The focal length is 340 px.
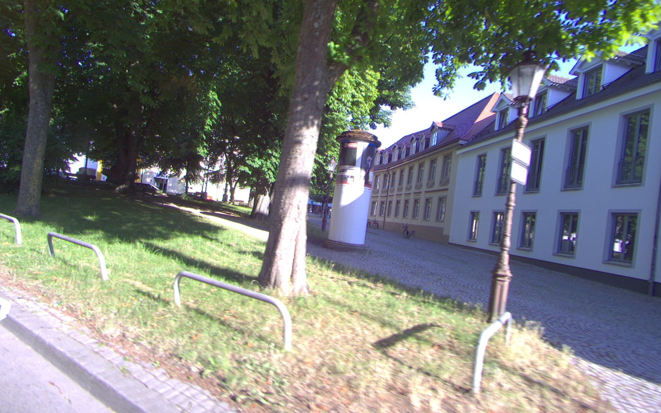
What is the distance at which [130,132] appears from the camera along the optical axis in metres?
20.7

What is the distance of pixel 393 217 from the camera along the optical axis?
38630 millimetres

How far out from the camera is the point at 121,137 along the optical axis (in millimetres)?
20870

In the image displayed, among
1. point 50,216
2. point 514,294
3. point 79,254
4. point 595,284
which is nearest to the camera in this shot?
point 79,254

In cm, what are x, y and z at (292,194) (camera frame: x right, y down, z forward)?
(-51, -16, 469)

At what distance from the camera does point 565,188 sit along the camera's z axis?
51.8 ft

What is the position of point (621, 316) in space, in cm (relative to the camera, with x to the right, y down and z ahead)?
(677, 245, 788)

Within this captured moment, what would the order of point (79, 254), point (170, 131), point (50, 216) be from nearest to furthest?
1. point (79, 254)
2. point (50, 216)
3. point (170, 131)

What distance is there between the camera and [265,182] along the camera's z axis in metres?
17.7

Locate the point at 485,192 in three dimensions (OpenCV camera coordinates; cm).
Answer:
(989, -88, 2191)

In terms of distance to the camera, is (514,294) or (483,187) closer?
(514,294)

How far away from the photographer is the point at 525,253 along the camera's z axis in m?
17.6

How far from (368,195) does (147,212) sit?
28.2ft

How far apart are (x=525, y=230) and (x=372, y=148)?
11059mm

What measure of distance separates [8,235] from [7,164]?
9.63 metres

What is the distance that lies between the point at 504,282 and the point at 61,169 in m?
17.1

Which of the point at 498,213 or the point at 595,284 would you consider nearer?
the point at 595,284

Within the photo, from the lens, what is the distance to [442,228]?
27006 mm

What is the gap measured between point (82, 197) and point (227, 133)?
19946 millimetres

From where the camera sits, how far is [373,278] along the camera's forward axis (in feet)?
24.0

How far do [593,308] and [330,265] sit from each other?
21.1 feet

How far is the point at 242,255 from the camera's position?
305 inches

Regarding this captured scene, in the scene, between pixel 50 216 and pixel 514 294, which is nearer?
pixel 514 294
